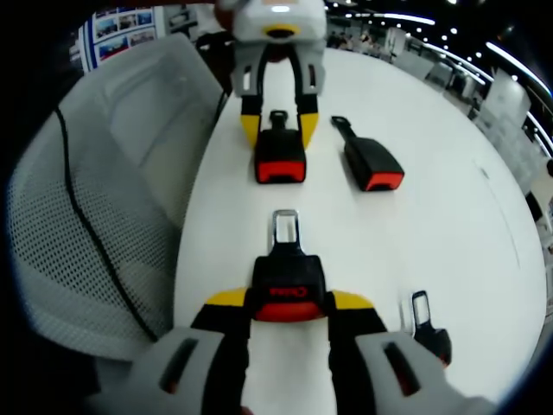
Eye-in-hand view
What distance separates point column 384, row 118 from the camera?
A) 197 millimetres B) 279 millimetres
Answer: B
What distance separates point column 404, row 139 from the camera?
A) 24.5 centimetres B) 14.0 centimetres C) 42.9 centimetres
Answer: A
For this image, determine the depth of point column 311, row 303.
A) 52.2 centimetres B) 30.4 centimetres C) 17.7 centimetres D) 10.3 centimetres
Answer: D
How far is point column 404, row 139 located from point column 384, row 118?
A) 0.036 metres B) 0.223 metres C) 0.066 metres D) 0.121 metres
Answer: C
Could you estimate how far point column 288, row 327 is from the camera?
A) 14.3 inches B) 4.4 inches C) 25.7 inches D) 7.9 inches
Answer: B
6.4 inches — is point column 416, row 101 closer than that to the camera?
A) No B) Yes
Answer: A
